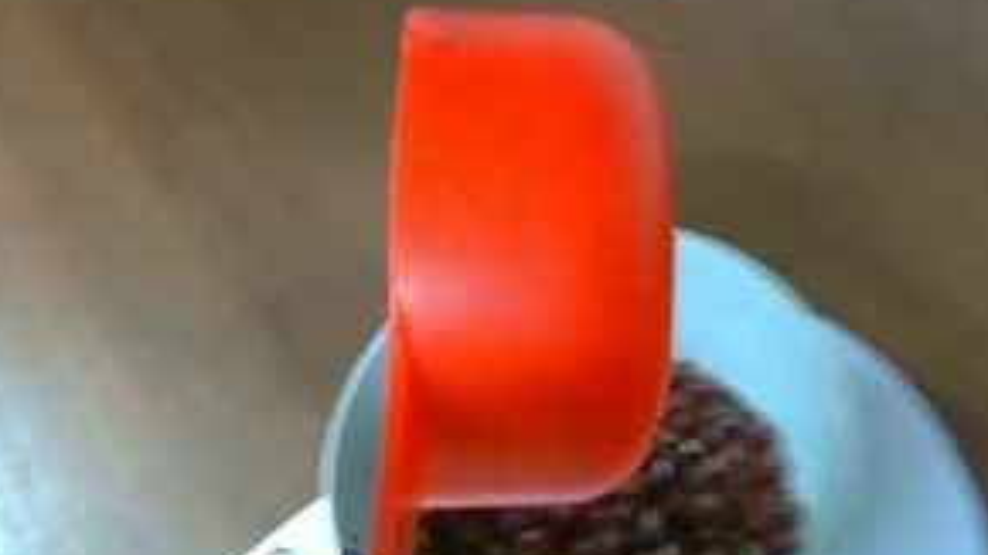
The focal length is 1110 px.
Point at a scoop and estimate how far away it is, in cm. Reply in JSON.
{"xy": [529, 171], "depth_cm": 10.5}
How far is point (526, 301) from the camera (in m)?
0.100
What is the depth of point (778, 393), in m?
0.269
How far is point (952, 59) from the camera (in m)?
0.378
